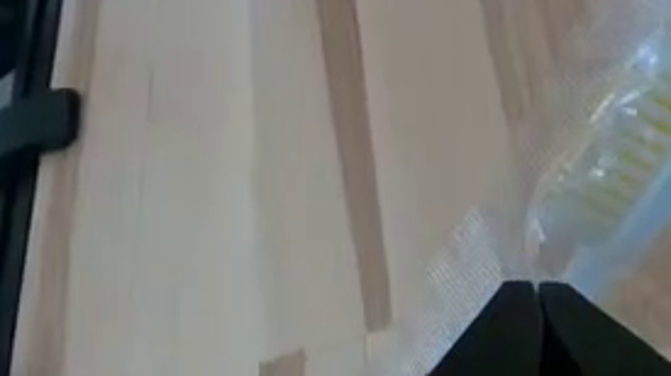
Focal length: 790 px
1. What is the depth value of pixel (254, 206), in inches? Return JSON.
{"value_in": 10.5}
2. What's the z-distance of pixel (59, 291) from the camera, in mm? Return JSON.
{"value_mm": 292}
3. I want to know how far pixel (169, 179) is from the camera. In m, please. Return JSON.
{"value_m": 0.291}
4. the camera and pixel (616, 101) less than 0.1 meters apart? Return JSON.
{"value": false}
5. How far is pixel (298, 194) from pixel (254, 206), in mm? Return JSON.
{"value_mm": 17}
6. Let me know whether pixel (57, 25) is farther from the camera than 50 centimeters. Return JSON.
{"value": false}
